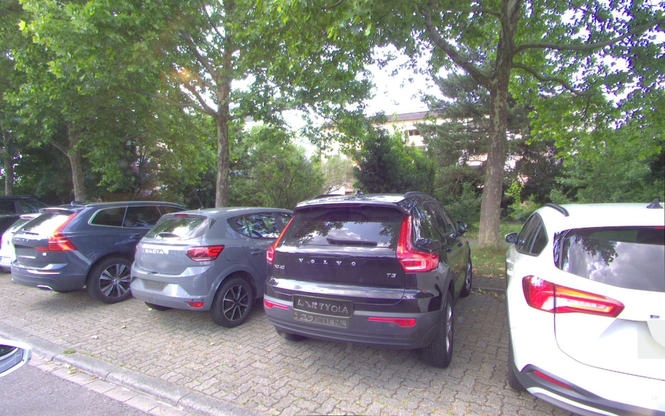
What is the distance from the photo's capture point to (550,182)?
22.8 meters

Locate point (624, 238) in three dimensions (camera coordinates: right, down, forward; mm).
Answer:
(1756, 138, 2048)

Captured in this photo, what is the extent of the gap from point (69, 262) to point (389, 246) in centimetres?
508

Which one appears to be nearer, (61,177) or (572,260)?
(572,260)

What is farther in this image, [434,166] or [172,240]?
[434,166]

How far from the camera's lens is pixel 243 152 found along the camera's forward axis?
35895 millimetres

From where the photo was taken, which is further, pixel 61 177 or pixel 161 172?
pixel 161 172

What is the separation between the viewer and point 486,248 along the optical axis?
8.41m

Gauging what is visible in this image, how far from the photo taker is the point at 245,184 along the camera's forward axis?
35.3 m

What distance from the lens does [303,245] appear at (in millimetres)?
3085

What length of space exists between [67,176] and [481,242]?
27016 millimetres

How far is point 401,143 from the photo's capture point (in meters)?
16.6

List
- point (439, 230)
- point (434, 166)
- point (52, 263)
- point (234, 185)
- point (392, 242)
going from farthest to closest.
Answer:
point (234, 185) → point (434, 166) → point (52, 263) → point (439, 230) → point (392, 242)

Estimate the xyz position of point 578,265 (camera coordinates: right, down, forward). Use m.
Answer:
(1.53, 0.30, 2.12)

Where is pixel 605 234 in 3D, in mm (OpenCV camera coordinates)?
(1701, 121, 2118)

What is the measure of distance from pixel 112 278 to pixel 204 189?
92.7 ft

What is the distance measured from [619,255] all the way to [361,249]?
1675 millimetres

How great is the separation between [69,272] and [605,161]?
1873 cm

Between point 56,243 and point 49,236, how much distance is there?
0.15m

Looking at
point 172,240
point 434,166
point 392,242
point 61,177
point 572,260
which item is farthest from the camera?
point 61,177

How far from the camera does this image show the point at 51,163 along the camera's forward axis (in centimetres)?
2721

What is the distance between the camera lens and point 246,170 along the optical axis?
132ft

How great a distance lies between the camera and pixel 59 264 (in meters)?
5.17
